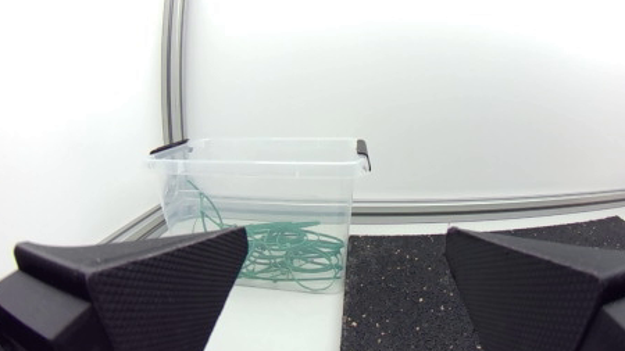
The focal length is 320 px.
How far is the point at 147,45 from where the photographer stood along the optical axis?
0.52 meters

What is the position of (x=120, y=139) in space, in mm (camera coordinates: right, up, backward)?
(-337, 55, -473)

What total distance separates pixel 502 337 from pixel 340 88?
1.873 ft

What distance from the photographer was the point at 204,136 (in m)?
0.66

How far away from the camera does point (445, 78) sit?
560mm

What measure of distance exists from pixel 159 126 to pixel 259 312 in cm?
43.9

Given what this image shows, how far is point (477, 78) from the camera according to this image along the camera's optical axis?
550 millimetres

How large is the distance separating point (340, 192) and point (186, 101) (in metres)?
0.47

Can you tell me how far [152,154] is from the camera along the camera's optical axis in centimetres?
38.7

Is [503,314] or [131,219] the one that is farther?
[131,219]

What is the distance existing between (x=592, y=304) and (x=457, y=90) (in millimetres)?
610

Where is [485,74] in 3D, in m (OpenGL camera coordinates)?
(0.348, 0.203, -0.544)

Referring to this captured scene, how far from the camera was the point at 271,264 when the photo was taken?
1.259ft

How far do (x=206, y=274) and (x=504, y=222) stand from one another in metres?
0.62

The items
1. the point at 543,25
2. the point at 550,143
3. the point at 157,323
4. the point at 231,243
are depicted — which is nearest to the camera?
the point at 157,323

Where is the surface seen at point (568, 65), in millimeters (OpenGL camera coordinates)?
(573, 239, -503)

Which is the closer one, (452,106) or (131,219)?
(131,219)

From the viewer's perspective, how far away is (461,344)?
0.831ft

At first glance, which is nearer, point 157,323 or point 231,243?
point 157,323

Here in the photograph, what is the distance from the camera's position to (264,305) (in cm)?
36.0

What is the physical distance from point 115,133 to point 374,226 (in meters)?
0.50

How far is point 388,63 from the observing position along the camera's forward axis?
569mm

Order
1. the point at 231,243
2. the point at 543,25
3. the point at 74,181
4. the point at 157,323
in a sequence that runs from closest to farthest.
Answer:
the point at 157,323
the point at 231,243
the point at 74,181
the point at 543,25
